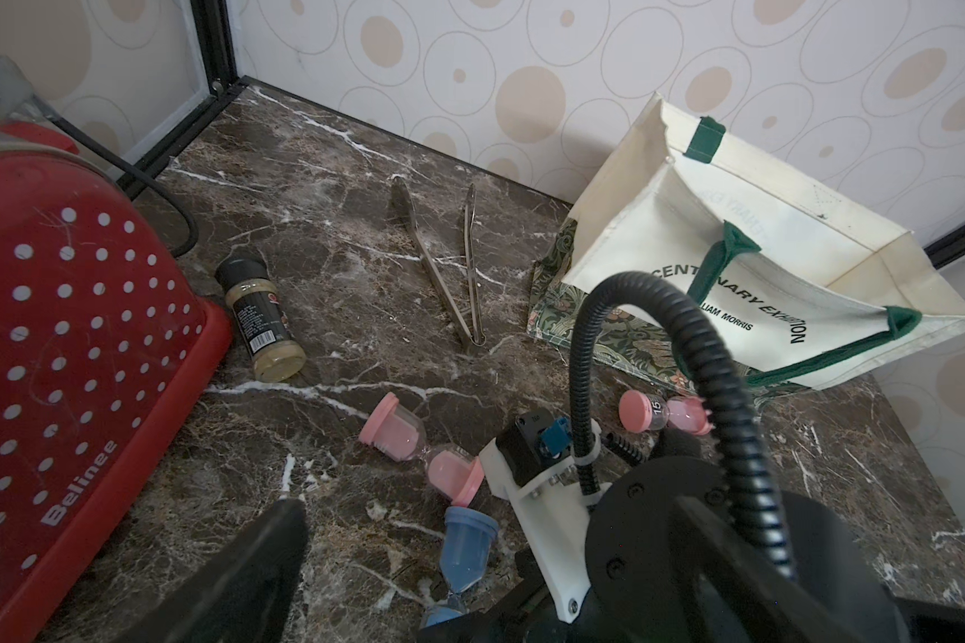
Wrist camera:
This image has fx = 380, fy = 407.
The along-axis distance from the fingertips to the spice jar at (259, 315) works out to 8 in.
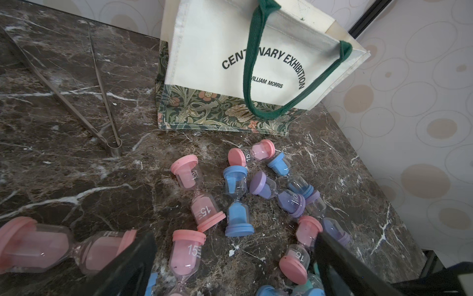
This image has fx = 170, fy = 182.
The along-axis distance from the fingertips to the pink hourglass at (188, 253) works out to 2 in.
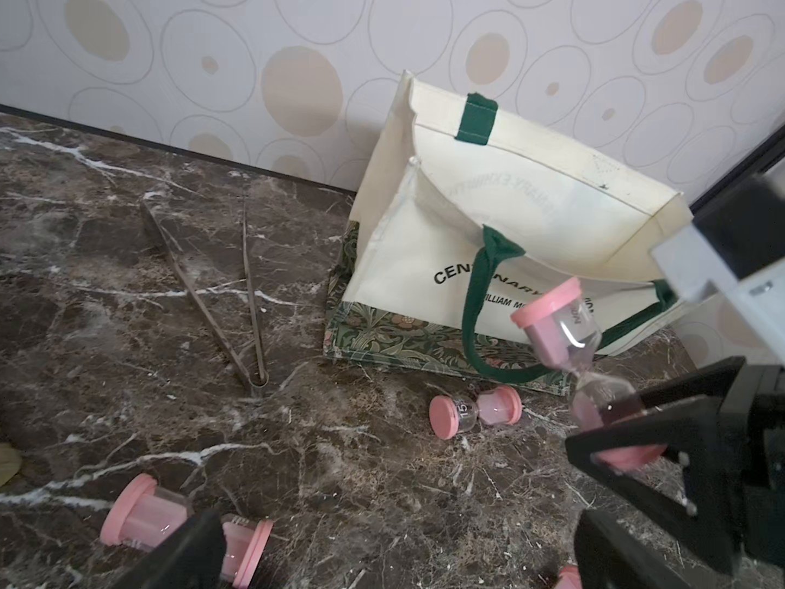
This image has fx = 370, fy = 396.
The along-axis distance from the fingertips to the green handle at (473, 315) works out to 8 in.
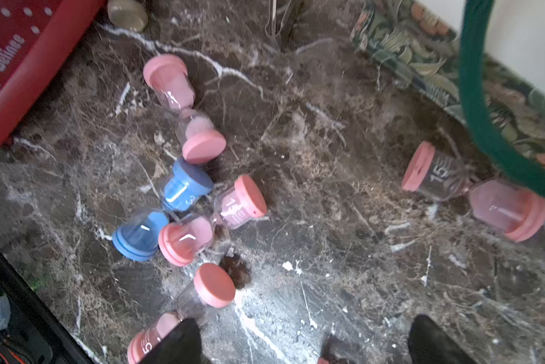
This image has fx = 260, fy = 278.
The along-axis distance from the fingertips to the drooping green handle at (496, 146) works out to 4 in.
